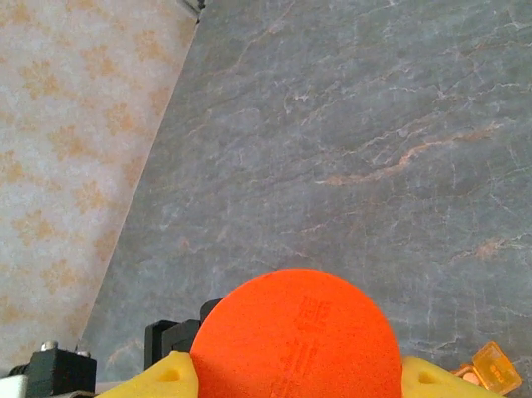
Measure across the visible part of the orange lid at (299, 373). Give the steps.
Actual size ≈ 4.5 cm
Edges: (197, 373), (400, 373)
Size in the image = 400 − 197 = 203 px
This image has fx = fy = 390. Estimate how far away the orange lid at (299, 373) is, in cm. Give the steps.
Distance = focal length × actual size ÷ size in the image = 390 × 4.5 ÷ 203 = 8.6 cm
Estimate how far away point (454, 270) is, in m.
0.314
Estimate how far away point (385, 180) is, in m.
0.372
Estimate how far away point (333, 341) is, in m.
0.088
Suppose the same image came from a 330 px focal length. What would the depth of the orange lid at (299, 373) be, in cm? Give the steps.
Distance = focal length × actual size ÷ size in the image = 330 × 4.5 ÷ 203 = 7.3 cm
